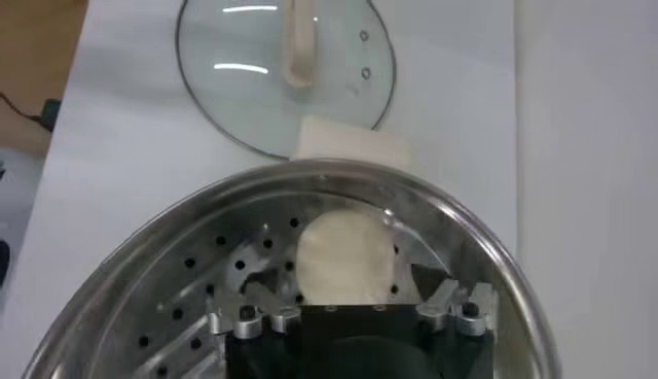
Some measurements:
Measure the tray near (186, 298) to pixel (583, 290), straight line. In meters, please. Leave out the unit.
0.443
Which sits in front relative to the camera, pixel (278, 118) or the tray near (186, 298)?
tray near (186, 298)
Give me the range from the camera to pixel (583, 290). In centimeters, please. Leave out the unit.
40.6
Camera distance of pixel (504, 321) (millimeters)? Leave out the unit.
236
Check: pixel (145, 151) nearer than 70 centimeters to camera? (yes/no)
yes
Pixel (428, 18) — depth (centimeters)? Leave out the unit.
51.5
